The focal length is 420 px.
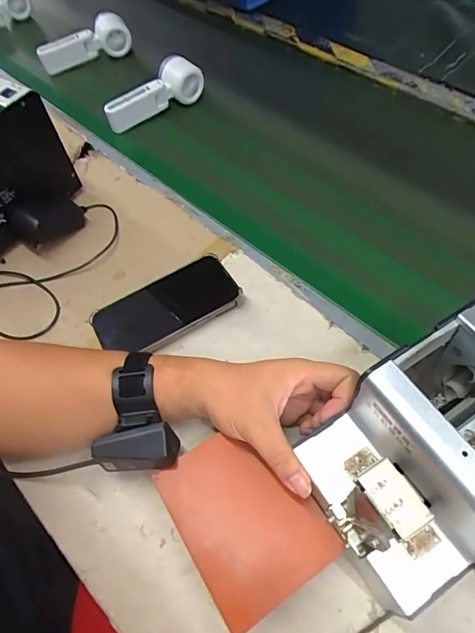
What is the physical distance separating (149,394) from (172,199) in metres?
0.315

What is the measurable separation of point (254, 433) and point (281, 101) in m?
0.725

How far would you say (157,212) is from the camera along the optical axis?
57.0 centimetres

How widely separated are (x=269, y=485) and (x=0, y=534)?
0.956 ft

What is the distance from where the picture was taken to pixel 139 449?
34.9 centimetres

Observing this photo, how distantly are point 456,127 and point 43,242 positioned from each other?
645 millimetres

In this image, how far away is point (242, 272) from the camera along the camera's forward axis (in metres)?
0.499

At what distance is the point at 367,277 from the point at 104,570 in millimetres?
426

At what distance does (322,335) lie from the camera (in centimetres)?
44.7

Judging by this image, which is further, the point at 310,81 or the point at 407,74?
the point at 310,81

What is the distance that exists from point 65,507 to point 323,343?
0.947ft

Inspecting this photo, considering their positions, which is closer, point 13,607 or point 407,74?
point 13,607

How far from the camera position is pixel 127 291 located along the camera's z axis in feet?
1.664

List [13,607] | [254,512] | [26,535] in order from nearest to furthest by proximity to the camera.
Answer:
1. [254,512]
2. [13,607]
3. [26,535]

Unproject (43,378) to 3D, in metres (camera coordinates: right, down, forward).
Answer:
(-0.170, 0.054, 0.369)

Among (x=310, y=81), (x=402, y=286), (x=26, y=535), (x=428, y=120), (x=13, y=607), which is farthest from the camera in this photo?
(x=310, y=81)

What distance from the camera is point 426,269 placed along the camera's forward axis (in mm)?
551

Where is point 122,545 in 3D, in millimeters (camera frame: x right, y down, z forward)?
(-97, 193, 356)

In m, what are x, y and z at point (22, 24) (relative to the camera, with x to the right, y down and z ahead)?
(-0.499, -0.679, 0.979)

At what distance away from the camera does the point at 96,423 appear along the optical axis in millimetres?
364

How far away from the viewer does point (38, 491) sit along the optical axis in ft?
1.262

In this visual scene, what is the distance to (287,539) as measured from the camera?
1.066 ft

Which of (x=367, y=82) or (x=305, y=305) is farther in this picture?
(x=367, y=82)
